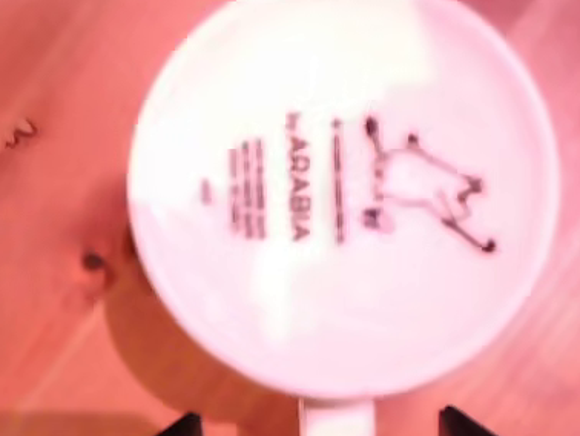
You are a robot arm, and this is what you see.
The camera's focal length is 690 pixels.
### Which is closer to the camera if you compare the point at 164,79 and the point at 565,106? Tell me briefly.
The point at 164,79 is closer to the camera.

### What's the range from the camera to the point at 517,204? Tell me briefly.
It's about 11.0 centimetres away.

### Estimate depth: the point at 413,275. Tell me briefly.
I'd say 10.9 centimetres.

### Find the distance between the point at 316,306 and the camera. Tell me briefly.
The point at 316,306 sits about 10.8 centimetres away.

### Distance of the point at 214,134 from the lens? Tell me briefly.
Somewhere near 11.1 centimetres.

### What's the distance to the point at 246,289 from the camera position? Tell me briefly.
Its depth is about 10.8 centimetres.

